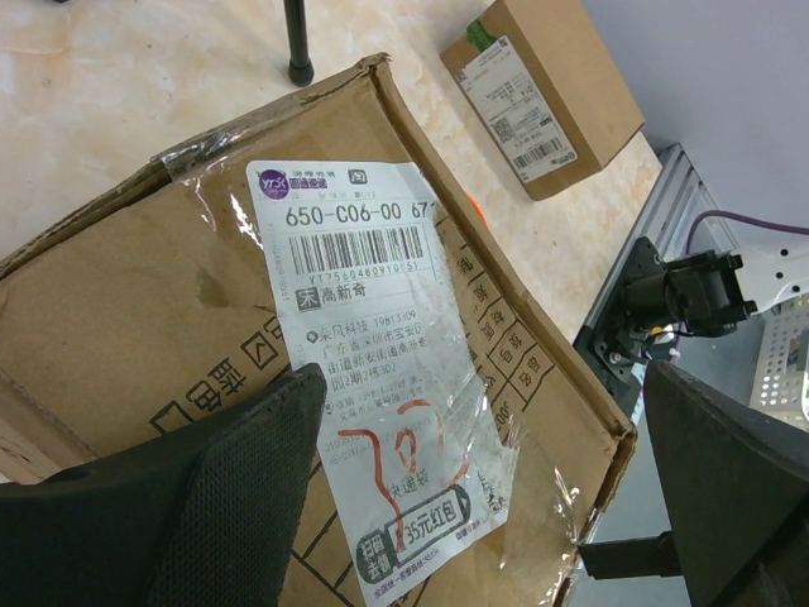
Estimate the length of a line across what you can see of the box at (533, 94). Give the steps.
True size ≈ 14.4 cm
Endpoints: (486, 125), (606, 48)
Apparent size = sqrt((606 - 486)^2 + (125 - 48)^2) = 143 px
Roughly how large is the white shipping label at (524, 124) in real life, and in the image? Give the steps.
True size ≈ 12.8 cm
Endpoints: (480, 56), (553, 169)
Apparent size = sqrt((553 - 480)^2 + (169 - 56)^2) = 135 px
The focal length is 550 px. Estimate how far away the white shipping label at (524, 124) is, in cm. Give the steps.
Distance from the camera = focal length * true size / apparent size = 550 * 12.8 / 135 = 52.1 cm
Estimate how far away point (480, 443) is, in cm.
18.7
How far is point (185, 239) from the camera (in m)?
0.136
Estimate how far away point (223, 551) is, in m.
0.091
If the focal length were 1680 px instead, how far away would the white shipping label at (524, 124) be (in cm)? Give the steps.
Distance from the camera = focal length * true size / apparent size = 1680 * 12.8 / 135 = 159.3 cm
